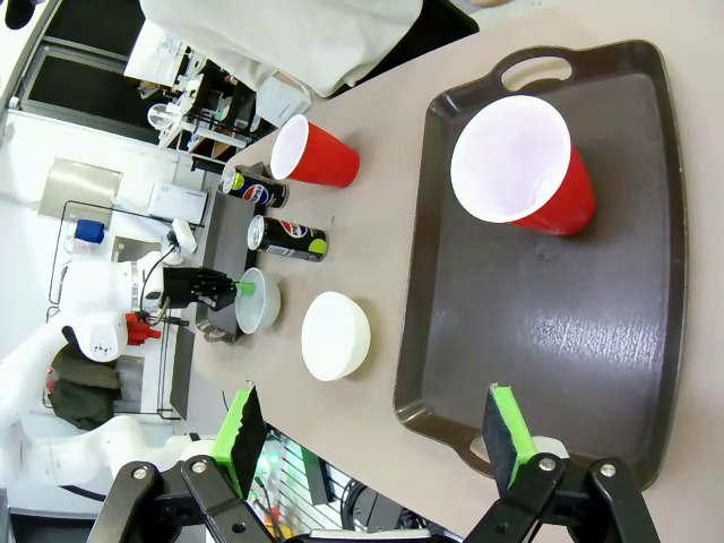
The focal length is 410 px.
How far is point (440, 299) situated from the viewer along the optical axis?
17.38 inches

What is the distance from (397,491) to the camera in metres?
0.445

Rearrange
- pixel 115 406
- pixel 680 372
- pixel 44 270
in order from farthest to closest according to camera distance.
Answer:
pixel 115 406, pixel 44 270, pixel 680 372

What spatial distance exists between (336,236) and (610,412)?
0.448 m

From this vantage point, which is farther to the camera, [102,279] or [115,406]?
[115,406]

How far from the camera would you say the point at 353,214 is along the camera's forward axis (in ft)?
1.936

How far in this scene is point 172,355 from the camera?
15.505 feet

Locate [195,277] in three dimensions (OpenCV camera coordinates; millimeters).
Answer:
(-287, -5, 643)

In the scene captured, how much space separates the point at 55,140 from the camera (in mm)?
3400

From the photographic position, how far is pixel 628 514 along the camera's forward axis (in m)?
0.066

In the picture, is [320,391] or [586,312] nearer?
[586,312]

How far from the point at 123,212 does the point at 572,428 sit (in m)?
4.777

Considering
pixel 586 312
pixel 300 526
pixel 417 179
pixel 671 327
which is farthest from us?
pixel 300 526

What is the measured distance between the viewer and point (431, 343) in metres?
0.442

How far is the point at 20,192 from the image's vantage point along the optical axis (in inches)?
125.87

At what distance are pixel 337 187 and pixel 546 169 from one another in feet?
1.148

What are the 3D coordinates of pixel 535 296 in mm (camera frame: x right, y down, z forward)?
(154, 15, 356)

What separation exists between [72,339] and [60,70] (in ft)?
16.040

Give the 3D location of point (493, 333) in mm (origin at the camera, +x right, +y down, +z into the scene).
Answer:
(122, 51, 385)

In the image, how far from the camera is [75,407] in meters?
3.772

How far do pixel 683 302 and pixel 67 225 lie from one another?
4.865 meters

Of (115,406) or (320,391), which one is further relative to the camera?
(115,406)

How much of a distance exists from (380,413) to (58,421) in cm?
509.8
